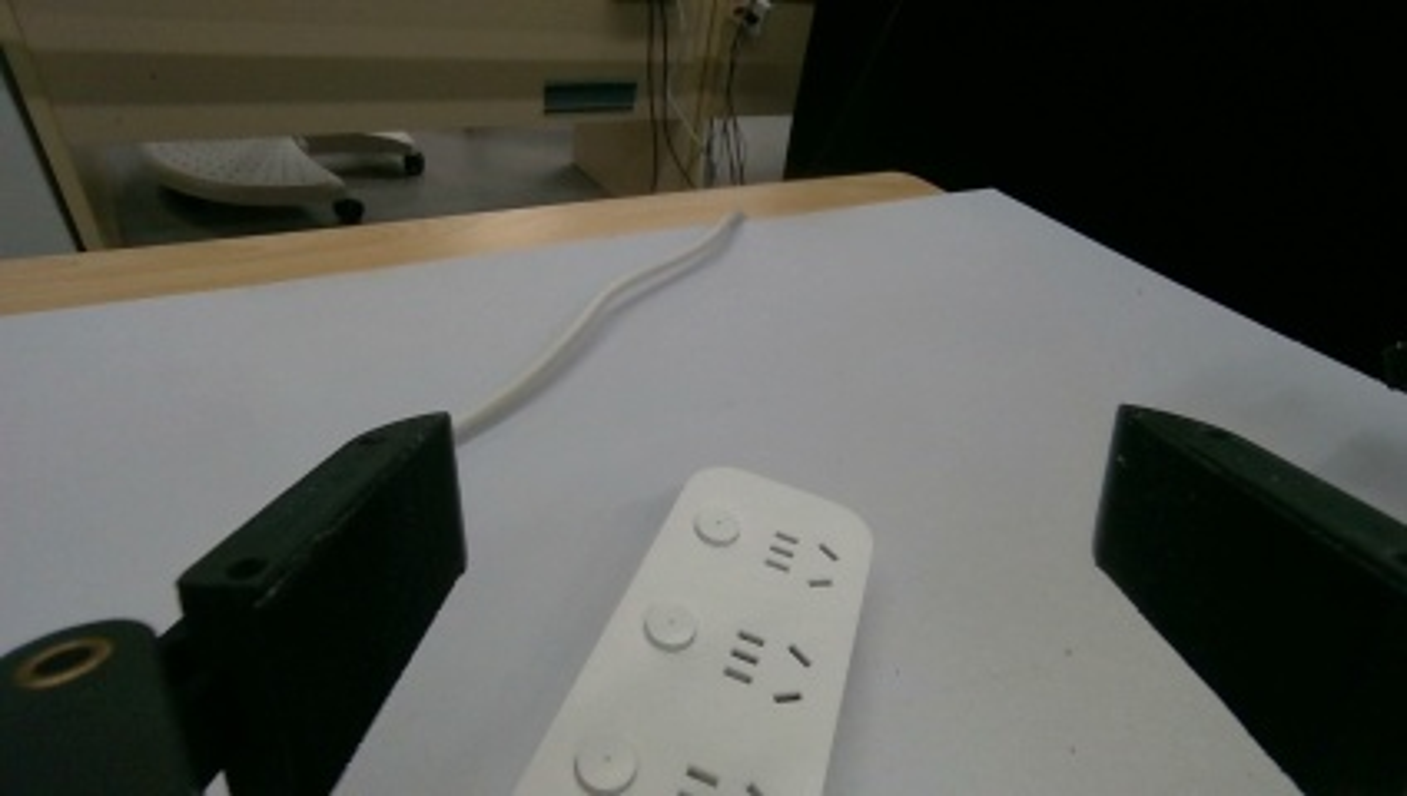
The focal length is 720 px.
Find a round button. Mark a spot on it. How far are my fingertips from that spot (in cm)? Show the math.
Where the fingertips would meet: at (765, 446), depth ≈ 11.4 cm
Round button: at (608, 764), depth ≈ 16.8 cm
Forward = object depth − fingertip depth = 16.8 − 11.4 = 5.4 cm
Right of the fingertips ≈ -3.2 cm
Down from the fingertips ≈ 7.8 cm
Total distance = √(forward² + right² + down²) = √(5.4² + (-3.2)² + 7.8²) = 10.0 cm
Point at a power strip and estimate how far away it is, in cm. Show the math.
Pixel: (701, 708)
Edges: (605, 627), (845, 678)
Size in pixels = √((845 − 605)² + (678 − 627)²) = 245 px
True size ≈ 6.8 cm
Distance from the camera = focal length × true size / size in pixels = 720 × 6.8 / 245 = 20.0 cm
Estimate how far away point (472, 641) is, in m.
0.223
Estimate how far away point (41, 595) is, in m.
0.213
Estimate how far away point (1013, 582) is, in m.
0.279
